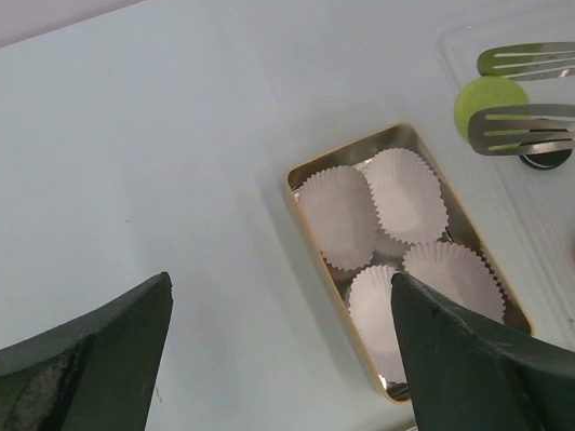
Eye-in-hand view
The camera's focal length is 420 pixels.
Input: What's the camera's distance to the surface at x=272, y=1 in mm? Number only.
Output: 457
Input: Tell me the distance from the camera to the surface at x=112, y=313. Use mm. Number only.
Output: 104
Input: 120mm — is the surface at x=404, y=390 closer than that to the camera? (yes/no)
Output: No.
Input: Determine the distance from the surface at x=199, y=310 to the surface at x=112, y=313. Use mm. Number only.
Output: 254
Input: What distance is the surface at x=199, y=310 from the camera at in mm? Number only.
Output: 351
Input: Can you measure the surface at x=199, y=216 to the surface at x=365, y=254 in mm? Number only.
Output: 151
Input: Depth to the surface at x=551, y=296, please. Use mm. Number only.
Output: 341
